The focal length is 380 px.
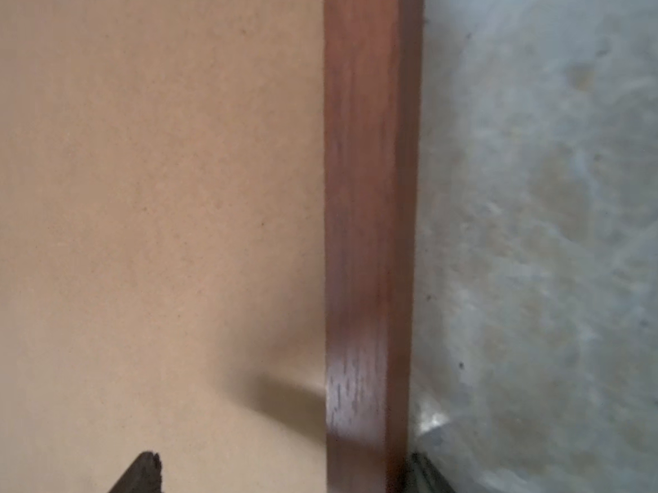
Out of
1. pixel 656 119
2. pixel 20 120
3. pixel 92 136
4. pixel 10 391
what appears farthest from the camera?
pixel 10 391

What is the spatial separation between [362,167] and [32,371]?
201 mm

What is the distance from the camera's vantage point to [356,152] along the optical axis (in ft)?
0.273

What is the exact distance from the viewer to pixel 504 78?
0.076m

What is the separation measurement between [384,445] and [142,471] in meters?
0.055

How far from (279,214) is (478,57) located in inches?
2.08

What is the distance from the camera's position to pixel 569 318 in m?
0.077

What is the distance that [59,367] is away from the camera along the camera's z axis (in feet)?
0.532

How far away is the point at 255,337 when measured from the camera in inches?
4.33

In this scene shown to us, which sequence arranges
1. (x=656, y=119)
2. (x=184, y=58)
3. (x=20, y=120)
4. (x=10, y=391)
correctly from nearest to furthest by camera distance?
1. (x=656, y=119)
2. (x=184, y=58)
3. (x=20, y=120)
4. (x=10, y=391)

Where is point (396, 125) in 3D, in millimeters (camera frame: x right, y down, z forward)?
(13, -22, 79)

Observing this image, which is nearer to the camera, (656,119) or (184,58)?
(656,119)

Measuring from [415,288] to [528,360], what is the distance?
2.6cm

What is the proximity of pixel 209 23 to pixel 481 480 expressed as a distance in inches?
4.82

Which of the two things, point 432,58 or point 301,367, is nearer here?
point 432,58

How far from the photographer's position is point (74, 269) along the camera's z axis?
5.64 inches

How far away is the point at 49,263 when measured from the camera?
0.500 feet

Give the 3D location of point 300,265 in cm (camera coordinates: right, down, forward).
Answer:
(-0.8, 0.5, 9.9)

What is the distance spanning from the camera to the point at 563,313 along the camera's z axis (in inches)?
3.05

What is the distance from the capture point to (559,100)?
0.240ft

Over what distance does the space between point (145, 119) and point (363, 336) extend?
88mm

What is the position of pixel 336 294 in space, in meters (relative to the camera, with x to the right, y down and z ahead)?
(0.001, 0.011, 0.091)

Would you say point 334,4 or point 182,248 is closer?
point 334,4
